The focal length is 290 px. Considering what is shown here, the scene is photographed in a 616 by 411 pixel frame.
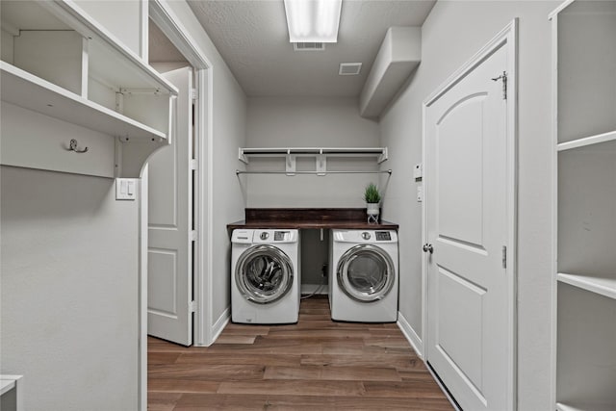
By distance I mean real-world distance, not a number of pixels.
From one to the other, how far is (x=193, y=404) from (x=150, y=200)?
146 centimetres

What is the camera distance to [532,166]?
105 centimetres

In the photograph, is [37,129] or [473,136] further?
[473,136]

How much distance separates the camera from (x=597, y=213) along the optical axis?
0.69 meters

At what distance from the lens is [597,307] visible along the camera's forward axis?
2.25 feet

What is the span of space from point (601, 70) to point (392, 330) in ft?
7.68

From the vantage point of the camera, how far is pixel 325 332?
98.7 inches

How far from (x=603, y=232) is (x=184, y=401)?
202 centimetres

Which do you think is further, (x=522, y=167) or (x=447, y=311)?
(x=447, y=311)

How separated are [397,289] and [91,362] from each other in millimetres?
2289

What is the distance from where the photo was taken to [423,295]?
202 cm

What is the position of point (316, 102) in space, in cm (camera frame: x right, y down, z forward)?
(10, -129, 363)

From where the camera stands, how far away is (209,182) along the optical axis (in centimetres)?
229

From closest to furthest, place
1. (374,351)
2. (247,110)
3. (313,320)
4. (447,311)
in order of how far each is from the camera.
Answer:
(447,311)
(374,351)
(313,320)
(247,110)

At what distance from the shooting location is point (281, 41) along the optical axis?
236 cm

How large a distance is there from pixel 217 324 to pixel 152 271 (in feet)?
2.24

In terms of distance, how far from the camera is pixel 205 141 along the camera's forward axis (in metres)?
2.26

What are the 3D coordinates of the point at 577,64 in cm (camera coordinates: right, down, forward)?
(65, -34, 70)

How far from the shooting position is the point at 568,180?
709 millimetres

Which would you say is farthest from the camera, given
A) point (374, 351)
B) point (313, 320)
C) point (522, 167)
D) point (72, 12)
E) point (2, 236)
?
point (313, 320)

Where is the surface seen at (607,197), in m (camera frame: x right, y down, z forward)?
(0.71, -0.02, 0.68)

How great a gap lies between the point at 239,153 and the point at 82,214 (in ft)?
7.34

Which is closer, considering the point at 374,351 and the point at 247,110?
the point at 374,351
